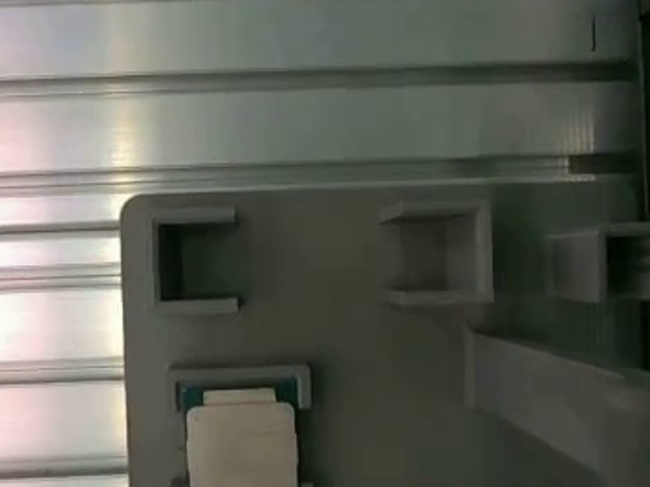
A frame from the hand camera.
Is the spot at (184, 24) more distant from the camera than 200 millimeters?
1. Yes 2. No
1
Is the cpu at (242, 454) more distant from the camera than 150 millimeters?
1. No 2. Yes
2
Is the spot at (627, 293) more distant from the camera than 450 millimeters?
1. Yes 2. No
2
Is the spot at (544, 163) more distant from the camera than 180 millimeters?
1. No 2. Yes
2
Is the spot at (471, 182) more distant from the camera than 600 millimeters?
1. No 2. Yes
1
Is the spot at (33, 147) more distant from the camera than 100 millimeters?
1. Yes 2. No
1
